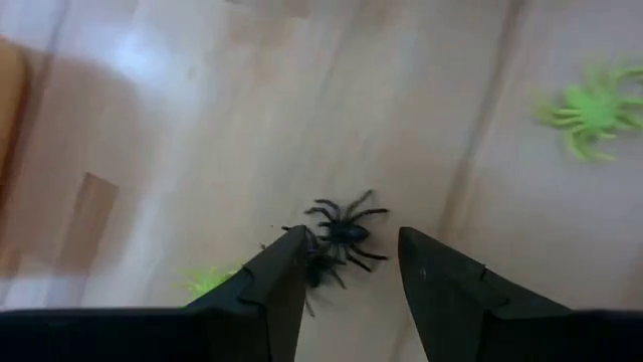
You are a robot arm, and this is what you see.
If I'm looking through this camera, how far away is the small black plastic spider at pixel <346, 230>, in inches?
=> Close to 4.8 inches.
